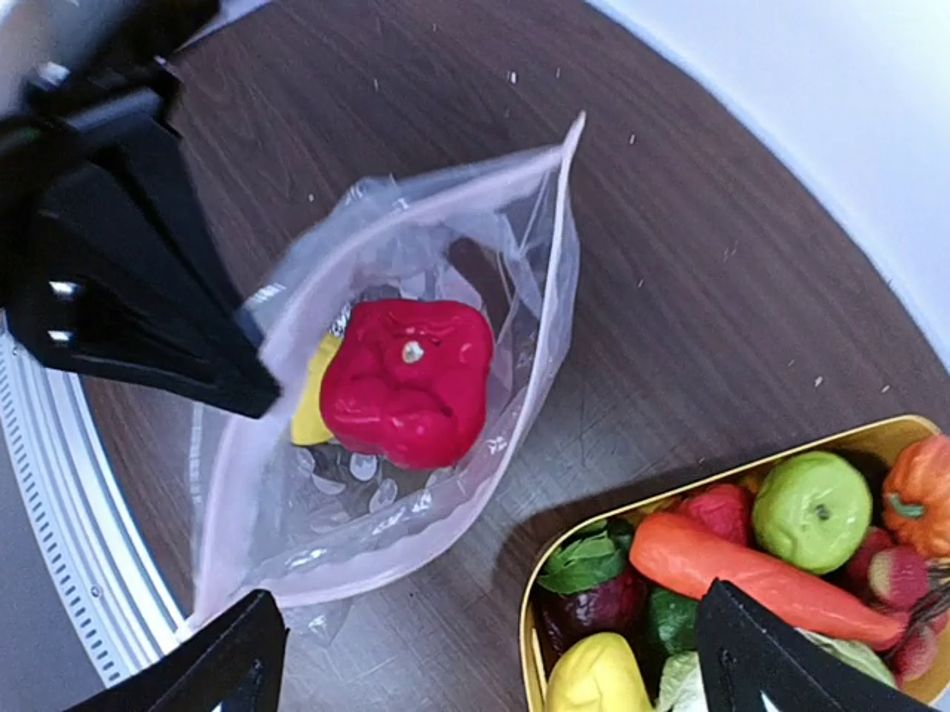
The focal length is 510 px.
**Question:** If we only count the gripper's forward direction, how far is the red pepper from the fingertips?
**Answer:** Estimated 11.4 cm.

**Question:** What is the distance between the camera and the orange toy pumpkin?
**Answer:** About 22.2 cm from the camera.

**Question:** How far must I translate sideways so my jaws align with the orange toy pumpkin?
**Answer:** 25.8 cm right, roughly.

**Question:** How far laterally do the gripper fingers have to travel to be aligned with the red pepper?
**Answer:** 3.3 cm left, approximately.

